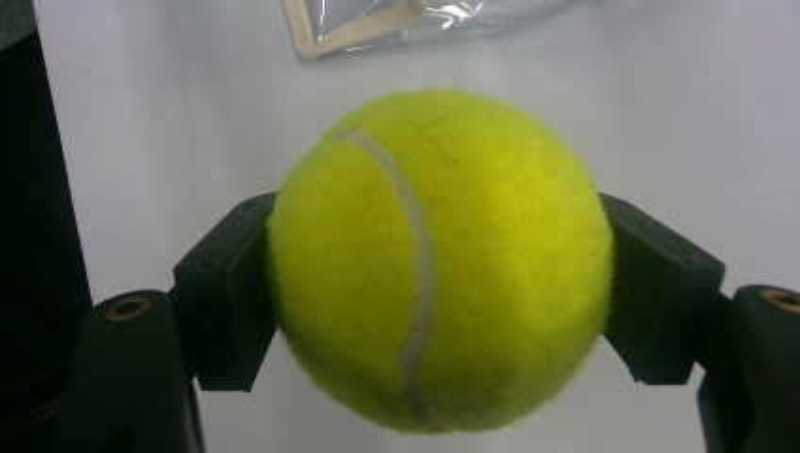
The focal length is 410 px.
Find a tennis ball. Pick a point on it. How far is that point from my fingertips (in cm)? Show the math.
Where the fingertips would meet: pixel (431, 250), depth: about 11.2 cm
Tennis ball: pixel (440, 231), depth: about 6.5 cm
Forward = object depth - fingertip depth = 6.5 - 11.2 = -4.7 cm
Right of the fingertips: about -0.2 cm
Down from the fingertips: about -0.6 cm
Total distance = sqrt(forward^2 + right^2 + down^2) = sqrt((-4.7)^2 + (-0.2)^2 + (-0.6)^2) = 4.7 cm
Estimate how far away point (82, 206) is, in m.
0.217
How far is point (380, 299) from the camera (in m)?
0.066
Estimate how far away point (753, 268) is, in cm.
20.4
